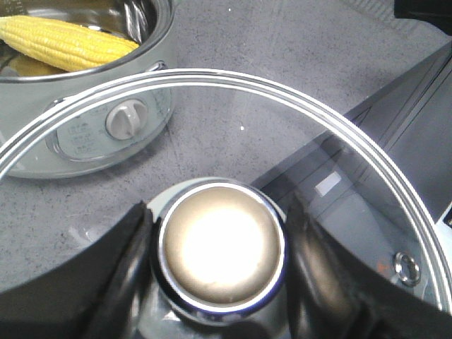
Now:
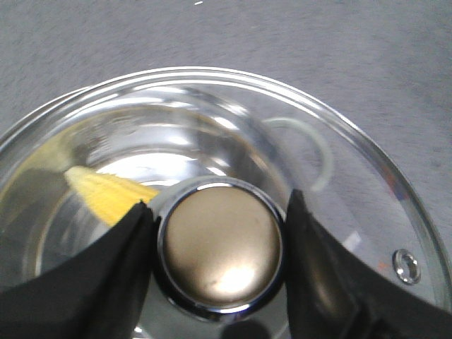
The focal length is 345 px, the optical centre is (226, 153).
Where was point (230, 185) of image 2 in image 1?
moved
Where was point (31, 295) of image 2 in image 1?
on the gripper
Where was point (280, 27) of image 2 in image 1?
out of view
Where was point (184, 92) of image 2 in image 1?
out of view
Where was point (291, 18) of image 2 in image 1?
out of view
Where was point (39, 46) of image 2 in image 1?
out of view
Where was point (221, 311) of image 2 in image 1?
moved
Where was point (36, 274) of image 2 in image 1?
out of view
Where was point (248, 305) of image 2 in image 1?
moved
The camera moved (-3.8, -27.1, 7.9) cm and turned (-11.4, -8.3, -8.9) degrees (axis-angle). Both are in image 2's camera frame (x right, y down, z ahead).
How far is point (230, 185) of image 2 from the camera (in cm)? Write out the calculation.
Same point in image 1: it moved, so can't triangulate
Depth ≈ 11.4 cm
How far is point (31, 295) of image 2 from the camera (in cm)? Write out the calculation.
Same point in image 1: it moves with the camera, so can't triangulate
Depth ≈ 6.5 cm
